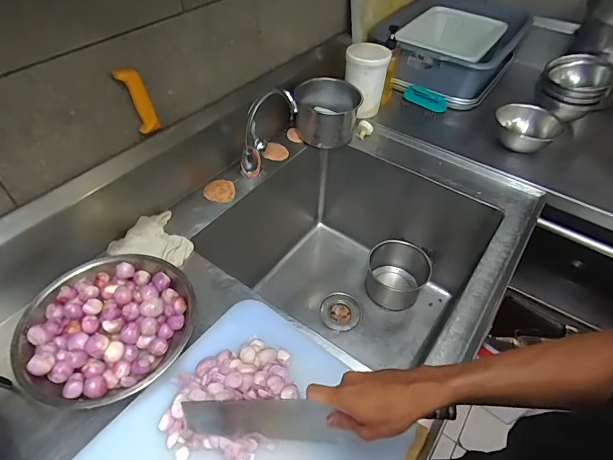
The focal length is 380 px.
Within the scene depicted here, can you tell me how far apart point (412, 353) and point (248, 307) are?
21.92 inches

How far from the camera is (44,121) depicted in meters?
0.590

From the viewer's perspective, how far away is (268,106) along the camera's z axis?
1.008m

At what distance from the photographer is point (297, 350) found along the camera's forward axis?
0.607 meters

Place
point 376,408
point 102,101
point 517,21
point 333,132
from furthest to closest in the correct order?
point 517,21, point 333,132, point 102,101, point 376,408

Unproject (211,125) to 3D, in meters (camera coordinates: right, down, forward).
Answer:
(-0.230, -0.253, 0.925)

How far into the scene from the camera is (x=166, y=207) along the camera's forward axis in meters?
0.844

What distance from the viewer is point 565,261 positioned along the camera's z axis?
1441 millimetres

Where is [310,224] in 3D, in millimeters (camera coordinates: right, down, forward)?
(12, -21, 1332)

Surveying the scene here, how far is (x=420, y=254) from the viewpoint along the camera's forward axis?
111.9cm

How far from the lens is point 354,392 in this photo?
0.424 m

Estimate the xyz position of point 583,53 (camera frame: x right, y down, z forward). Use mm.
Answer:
(740, -473, 1025)

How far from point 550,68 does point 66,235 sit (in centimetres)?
130.0

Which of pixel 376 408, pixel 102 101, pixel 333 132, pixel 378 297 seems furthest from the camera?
pixel 378 297

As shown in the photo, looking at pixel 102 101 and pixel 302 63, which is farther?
pixel 302 63

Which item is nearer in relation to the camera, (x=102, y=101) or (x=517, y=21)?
(x=102, y=101)

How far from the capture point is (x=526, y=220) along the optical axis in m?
0.858

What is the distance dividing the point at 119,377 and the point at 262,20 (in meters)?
0.813

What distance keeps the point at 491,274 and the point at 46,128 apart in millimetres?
822

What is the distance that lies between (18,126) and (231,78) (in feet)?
1.564

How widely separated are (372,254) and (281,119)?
48.3 cm

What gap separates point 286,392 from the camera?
55.1 centimetres

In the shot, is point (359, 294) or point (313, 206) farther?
point (313, 206)
